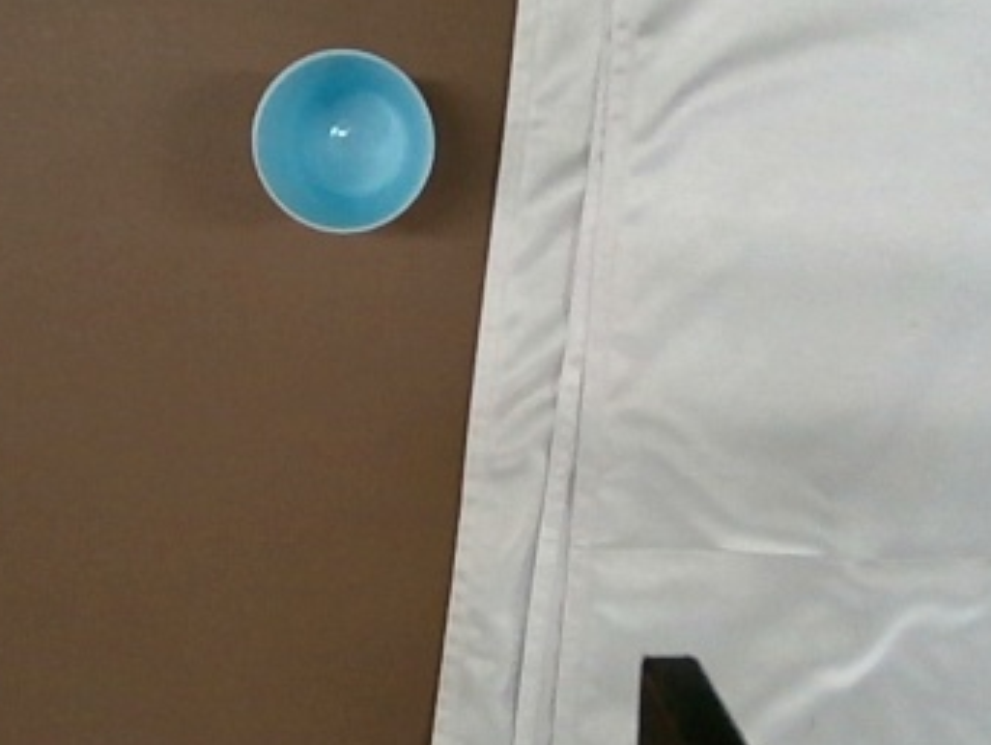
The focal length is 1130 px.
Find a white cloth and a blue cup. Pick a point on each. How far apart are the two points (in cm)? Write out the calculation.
White cloth: pixel (925, 302), depth ≈ 55.1 cm
Blue cup: pixel (337, 140), depth ≈ 55.3 cm
Offset across the image ≈ 30.1 cm
Depth offset = 55.3 - 55.1 = 0.2 cm
Total distance = √(offset across the image² + depth offset²) = √(30.1² + 0.2²) = 30.1 cm
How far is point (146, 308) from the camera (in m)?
0.567
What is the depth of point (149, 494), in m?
0.577
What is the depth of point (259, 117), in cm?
51.7
